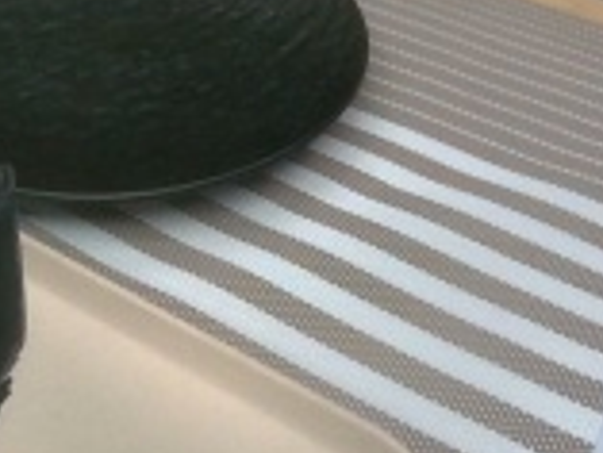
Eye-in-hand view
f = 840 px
Q1. Range to the spot at pixel (551,197)?
A) 32.0 cm
B) 16.5 cm
A1. A) 32.0 cm

Q2. depth of the spot at pixel (359,228)
A) 30.1 cm
B) 20.4 cm
A2. A) 30.1 cm

Q3. quick q: the spot at pixel (228,170) under 20 cm from the cam?
A) No
B) Yes
A3. A) No

Q4. Quick check: how far is the spot at pixel (578,324) from the spot at pixel (228,170)?
A) 12.6 cm
B) 8.9 cm
A4. A) 12.6 cm

Q5. Report the depth value at the spot at pixel (263,82).
A) 50.7 cm
B) 33.7 cm
A5. B) 33.7 cm

Q6. Which is nearer in depth, the spot at pixel (343,393) or the spot at pixel (558,109)?
A) the spot at pixel (558,109)
B) the spot at pixel (343,393)
A6. B) the spot at pixel (343,393)

Q7. Estimate how far from the lens the spot at pixel (578,324) is.
A) 27.9 cm
B) 5.9 cm
C) 60.8 cm
D) 12.8 cm
A7. A) 27.9 cm

Q8. Taking depth into account, what's the distance between the spot at pixel (551,197) and the spot at pixel (343,393)?
A) 20.6 cm
B) 12.2 cm
A8. B) 12.2 cm

